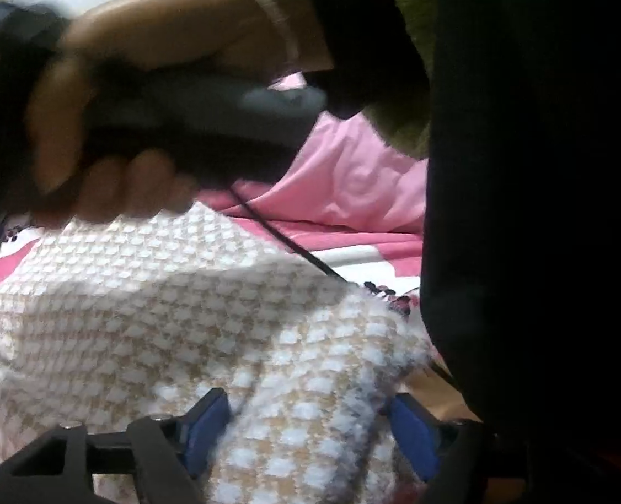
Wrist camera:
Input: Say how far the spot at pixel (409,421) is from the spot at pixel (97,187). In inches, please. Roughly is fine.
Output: Around 5 in.
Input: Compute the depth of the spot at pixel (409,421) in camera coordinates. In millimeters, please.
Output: The depth is 111 mm.
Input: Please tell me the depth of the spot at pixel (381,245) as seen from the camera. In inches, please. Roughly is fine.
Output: Approximately 19 in.
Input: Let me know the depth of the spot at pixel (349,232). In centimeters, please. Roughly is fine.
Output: Looks like 50 cm.
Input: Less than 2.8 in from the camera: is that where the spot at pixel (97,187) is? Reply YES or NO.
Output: NO
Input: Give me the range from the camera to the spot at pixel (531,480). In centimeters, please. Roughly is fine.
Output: Maybe 6 cm.
